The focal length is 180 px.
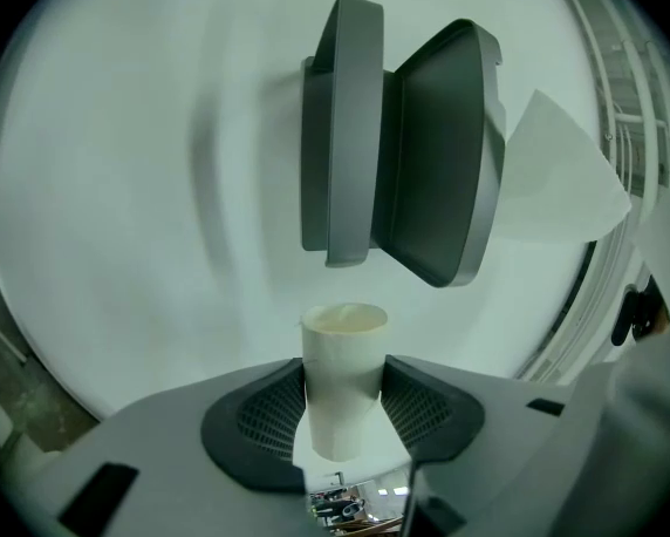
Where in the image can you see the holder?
(412,154)

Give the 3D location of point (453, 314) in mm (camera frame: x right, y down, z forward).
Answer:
(203, 78, 262)

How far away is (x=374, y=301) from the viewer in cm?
20.5

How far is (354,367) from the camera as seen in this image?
0.241ft

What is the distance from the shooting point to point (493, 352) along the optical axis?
43.2cm

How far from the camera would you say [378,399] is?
3.38 inches

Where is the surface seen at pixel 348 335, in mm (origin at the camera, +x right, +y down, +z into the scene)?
(6, 28, 70)

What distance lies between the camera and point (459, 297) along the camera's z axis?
9.69 inches

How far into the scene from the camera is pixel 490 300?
0.283 meters

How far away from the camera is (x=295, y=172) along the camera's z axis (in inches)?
5.27

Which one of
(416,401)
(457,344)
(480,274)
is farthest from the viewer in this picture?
(457,344)

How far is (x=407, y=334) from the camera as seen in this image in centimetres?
24.8

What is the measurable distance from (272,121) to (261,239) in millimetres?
97

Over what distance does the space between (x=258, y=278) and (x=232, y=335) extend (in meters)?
0.081

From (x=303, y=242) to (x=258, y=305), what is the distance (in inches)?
3.16

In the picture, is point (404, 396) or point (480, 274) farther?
point (480, 274)

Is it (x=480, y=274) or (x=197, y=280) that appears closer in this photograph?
(x=197, y=280)

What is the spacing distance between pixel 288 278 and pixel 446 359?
1.264 ft
